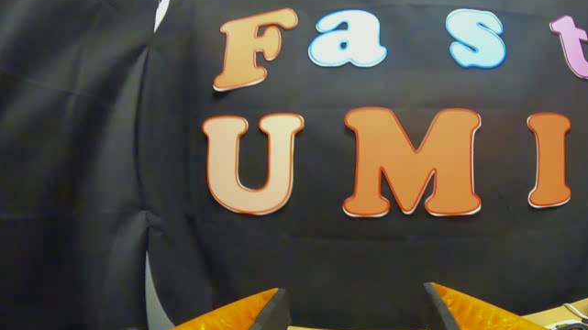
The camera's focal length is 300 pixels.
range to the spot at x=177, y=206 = 90.3 centimeters
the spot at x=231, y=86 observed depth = 86.8 centimeters
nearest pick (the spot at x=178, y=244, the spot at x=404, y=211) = The spot at x=404, y=211
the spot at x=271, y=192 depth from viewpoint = 80.1 centimeters
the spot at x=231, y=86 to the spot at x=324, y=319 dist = 83.9 centimeters
